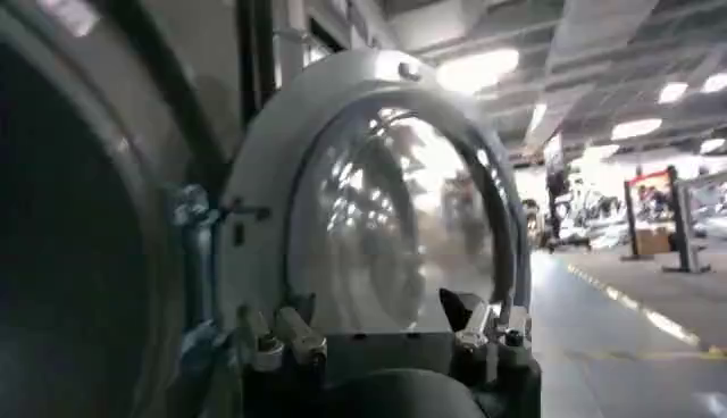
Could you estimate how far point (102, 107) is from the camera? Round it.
29 centimetres.
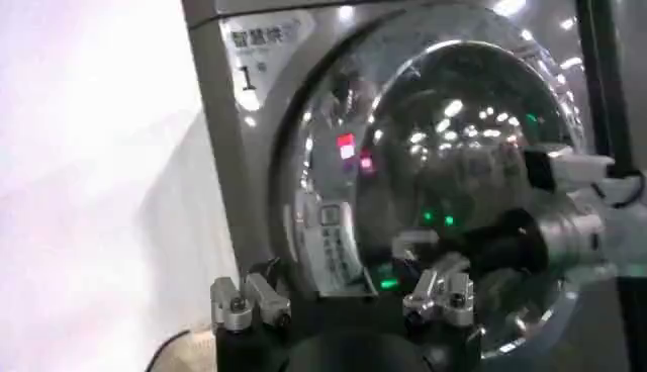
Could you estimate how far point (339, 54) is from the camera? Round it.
47 centimetres.
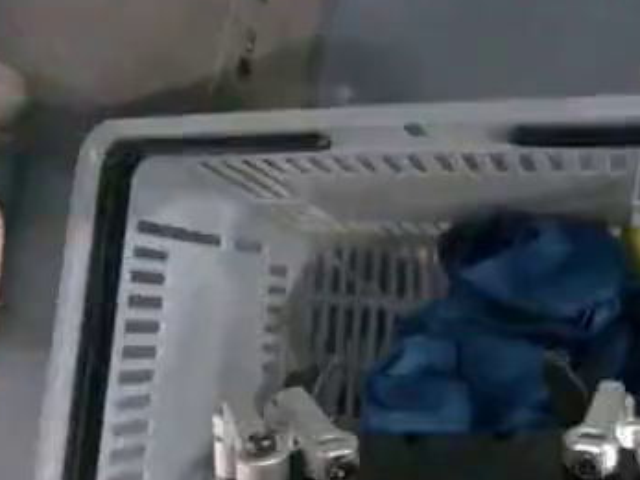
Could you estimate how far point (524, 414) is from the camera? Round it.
46 centimetres.
